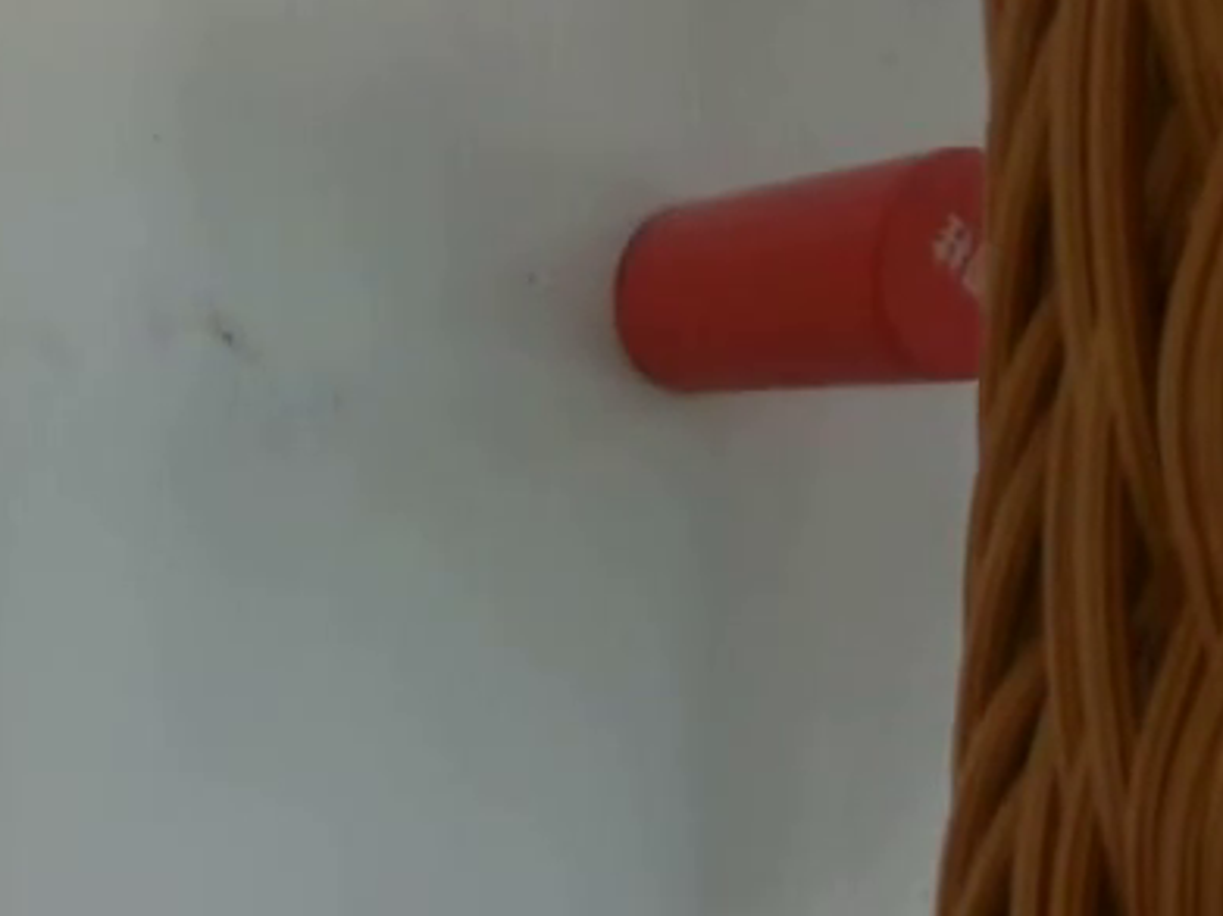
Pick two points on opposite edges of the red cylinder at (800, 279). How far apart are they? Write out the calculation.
Physical size: about 2.7 cm
Endpoints: (795, 181), (806, 384)
Size in pixels = sqrt((806 - 795)^2 + (384 - 181)^2) = 203 px
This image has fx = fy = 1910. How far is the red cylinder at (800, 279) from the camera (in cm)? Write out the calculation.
Depth = focal length * physical size / size in pixels = 1910 * 2.7 / 203 = 25.4 cm
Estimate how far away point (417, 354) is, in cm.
27.3
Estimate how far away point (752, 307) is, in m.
0.26
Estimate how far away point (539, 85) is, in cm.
27.9
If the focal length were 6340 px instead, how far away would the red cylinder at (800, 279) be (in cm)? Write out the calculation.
Depth = focal length * physical size / size in pixels = 6340 * 2.7 / 203 = 84.3 cm
